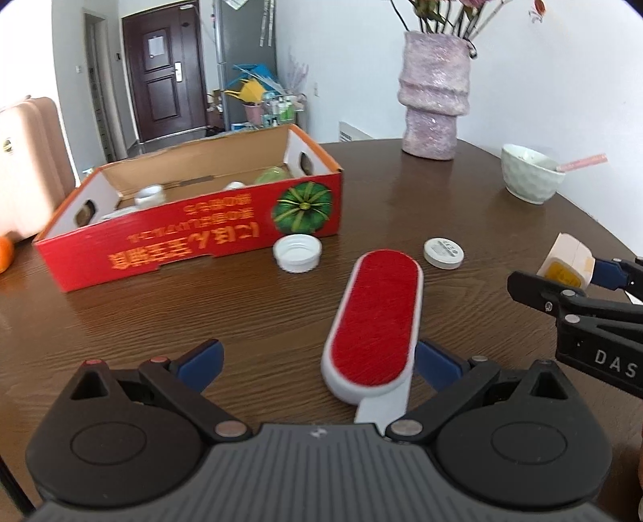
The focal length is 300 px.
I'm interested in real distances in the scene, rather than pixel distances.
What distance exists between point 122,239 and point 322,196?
192 mm

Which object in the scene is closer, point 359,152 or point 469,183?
point 469,183

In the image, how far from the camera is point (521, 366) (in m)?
0.178

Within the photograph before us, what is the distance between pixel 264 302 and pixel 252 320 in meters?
0.021

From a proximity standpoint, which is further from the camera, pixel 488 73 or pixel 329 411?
pixel 488 73

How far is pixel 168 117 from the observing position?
3641mm

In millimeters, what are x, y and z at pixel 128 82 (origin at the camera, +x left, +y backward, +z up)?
(2758, -3055, 2665)

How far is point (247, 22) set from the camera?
6.589 ft

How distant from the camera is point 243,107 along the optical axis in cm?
242.0

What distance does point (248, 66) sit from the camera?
2105mm

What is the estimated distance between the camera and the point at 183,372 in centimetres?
9.5

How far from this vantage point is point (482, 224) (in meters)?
0.329

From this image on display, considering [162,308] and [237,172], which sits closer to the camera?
[162,308]

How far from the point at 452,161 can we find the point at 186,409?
0.577 metres

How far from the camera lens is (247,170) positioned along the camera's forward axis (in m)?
0.453

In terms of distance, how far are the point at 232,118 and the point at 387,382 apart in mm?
2983

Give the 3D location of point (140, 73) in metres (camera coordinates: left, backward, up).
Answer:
(2.572, -3.053, 2.772)

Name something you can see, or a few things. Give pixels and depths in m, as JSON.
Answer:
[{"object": "red cardboard box", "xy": [192, 237], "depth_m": 0.258}, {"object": "red-faced lint brush", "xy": [373, 325], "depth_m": 0.184}, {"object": "small round disc", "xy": [443, 253], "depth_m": 0.270}, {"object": "white cap", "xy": [297, 253], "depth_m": 0.262}]
